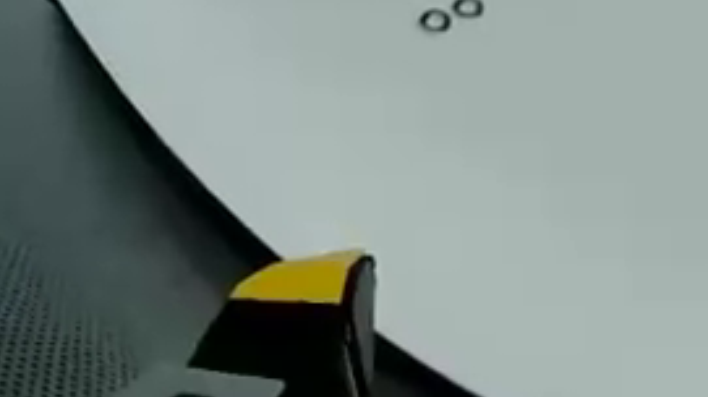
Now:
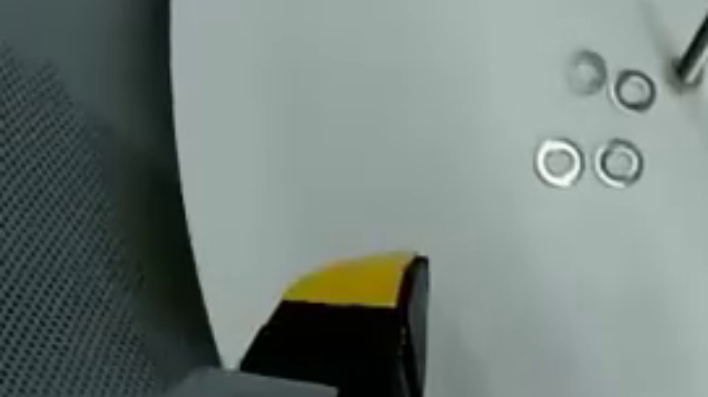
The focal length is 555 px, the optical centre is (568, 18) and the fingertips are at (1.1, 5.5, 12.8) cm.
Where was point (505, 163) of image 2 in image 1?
[402, 37]
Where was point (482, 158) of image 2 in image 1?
[380, 44]
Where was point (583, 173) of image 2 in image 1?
[450, 22]
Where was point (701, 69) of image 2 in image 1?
out of view
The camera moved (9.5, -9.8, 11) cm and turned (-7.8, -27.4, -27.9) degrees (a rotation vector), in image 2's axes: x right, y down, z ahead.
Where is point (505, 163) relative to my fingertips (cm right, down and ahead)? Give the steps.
Same point in image 1: (402, 37)
Lens distortion: small
With the camera's turn undone = (402, 37) rotated by (7.8, 27.4, 27.9) degrees = (692, -52)
Shift in y = -52 - 163 = -215 px
Pixels from centre = -52 - 18 = -70 px
Depth = (focal length * move down - pixels from centre * move ahead) / shift = (555 * (-9.8) - (-70) * 11) / (-215) = (-5439 - (-770)) / (-215) = -4669 / (-215) = 21.7 cm
Right of the camera = (x - centre x) * depth / focal length = (505 - 568) * 21.7 / 555 = -2.5 cm
Down from the camera = (y - centre y) * depth / focal length = (163 - 18) * 21.7 / 555 = 5.7 cm
Offset = (right, down, depth) - fingertips = (-2.5, 5.7, 21.7) - (1.1, 5.5, 12.8) = (-3.6, 0.2, 8.9) cm
Would closing now pinch that exact spot? no
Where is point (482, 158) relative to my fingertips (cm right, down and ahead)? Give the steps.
Same point in image 1: (380, 44)
Lens distortion: small
With the camera's turn undone = (380, 44) rotated by (7.8, 27.4, 27.9) degrees = (670, -55)
Shift in y = -55 - 158 = -213 px
Pixels from centre = -55 - 18 = -73 px
Depth = (focal length * move down - pixels from centre * move ahead) / shift = (555 * (-9.8) - (-73) * 11) / (-213) = (-5439 - (-803)) / (-213) = -4636 / (-213) = 21.8 cm
Right of the camera: about -3.5 cm
Down from the camera: about 5.6 cm
Offset = (right, down, depth) - fingertips = (-3.5, 5.6, 21.8) - (1.1, 5.5, 12.8) = (-4.6, 0.1, 9.0) cm
Would closing now pinch that exact spot? no
